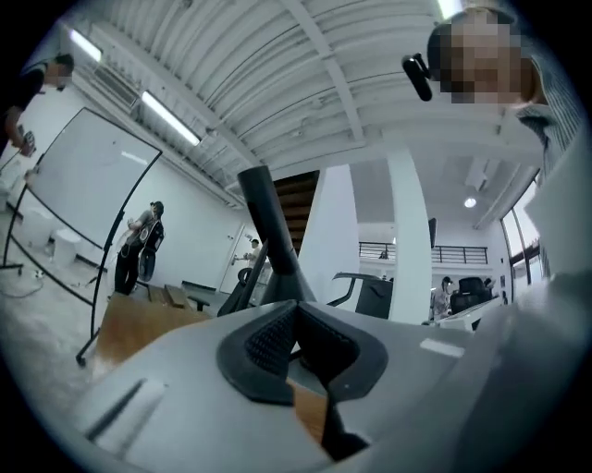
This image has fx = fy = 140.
<question>Straight-line distance, the point at (x=227, y=279) to the point at (x=215, y=276) in feet?</question>
<answer>1.2 feet</answer>
<question>What is the depth value of the point at (x=244, y=234) in feet?</question>
<answer>13.3 feet</answer>
<question>If I'm looking through this camera, how far away is the point at (x=306, y=193) in feet?</question>
<answer>7.9 feet</answer>
<question>From the camera, how far is the point at (x=314, y=160) in feet?</question>
<answer>5.7 feet</answer>
<question>the depth at the point at (x=385, y=253) in feet?</question>
<answer>20.6 feet</answer>
<question>In this picture, how far from the camera is the point at (x=176, y=292) in feet?</question>
<answer>7.1 feet</answer>
<question>Guess how far the point at (x=227, y=279) is from the lens. Use feet.</question>
<answer>11.8 feet</answer>
<question>Compute the depth of the point at (x=215, y=276) in camera coordinates. Use feet.</question>
<answer>10.9 feet</answer>
